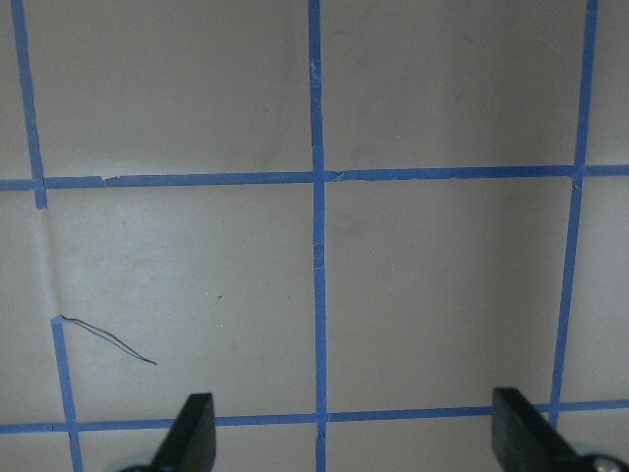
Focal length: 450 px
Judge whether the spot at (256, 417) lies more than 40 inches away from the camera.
No
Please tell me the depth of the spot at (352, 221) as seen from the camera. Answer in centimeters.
41.8 centimeters
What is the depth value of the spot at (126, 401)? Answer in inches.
17.4 inches
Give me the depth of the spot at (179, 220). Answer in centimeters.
41.0 centimeters
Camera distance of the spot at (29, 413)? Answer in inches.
17.4 inches
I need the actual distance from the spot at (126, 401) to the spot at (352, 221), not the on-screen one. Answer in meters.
0.282 meters
